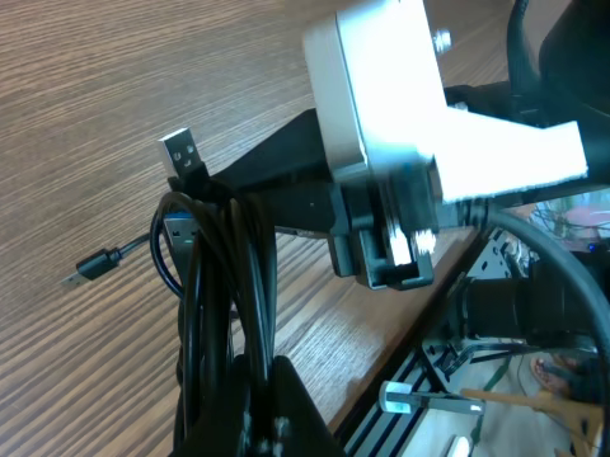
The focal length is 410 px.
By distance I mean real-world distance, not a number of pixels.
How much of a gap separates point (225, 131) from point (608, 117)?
0.26 meters

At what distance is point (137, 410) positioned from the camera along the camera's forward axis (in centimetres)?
26.2

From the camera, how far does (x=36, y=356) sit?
23.0 centimetres

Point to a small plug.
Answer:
(95, 265)

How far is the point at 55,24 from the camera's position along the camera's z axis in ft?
0.87

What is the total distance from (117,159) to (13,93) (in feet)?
0.24

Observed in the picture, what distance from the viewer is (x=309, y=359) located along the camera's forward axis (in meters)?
0.35

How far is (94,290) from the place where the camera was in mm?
256

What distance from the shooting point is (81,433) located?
239 mm

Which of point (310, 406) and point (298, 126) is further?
point (298, 126)

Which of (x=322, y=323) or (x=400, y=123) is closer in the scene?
(x=400, y=123)

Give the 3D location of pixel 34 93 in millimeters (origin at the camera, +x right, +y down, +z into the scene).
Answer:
(-176, -88, 252)

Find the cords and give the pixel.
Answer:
(220, 292)

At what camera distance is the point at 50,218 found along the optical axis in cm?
24.6

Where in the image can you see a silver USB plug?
(182,156)

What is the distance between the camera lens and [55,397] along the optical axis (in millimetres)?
233

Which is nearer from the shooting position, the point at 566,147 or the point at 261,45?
the point at 566,147

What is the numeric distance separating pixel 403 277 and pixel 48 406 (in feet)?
0.72

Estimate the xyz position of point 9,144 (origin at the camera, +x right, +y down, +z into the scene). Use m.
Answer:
(-0.183, -0.053, 0.238)

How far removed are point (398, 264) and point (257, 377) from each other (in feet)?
0.29
